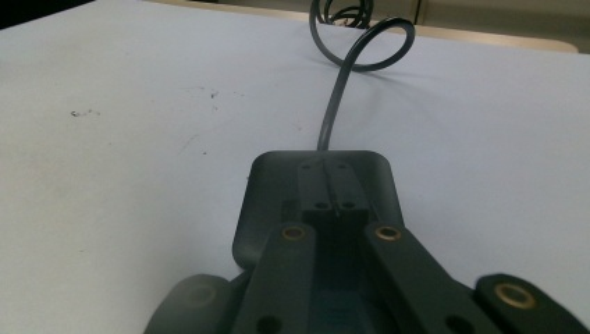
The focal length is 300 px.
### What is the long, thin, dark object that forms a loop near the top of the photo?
A cable

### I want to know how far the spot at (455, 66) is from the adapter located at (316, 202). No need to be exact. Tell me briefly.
Looks like 306mm.

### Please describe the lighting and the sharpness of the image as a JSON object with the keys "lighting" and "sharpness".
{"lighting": "dim", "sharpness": "slightly soft"}

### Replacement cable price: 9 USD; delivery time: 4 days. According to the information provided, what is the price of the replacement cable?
The price of the replacement cable is 9 USD.

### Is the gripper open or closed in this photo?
The gripper appears to be closed or very nearly closed, as its fingertips are close together.

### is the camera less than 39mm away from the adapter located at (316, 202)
no

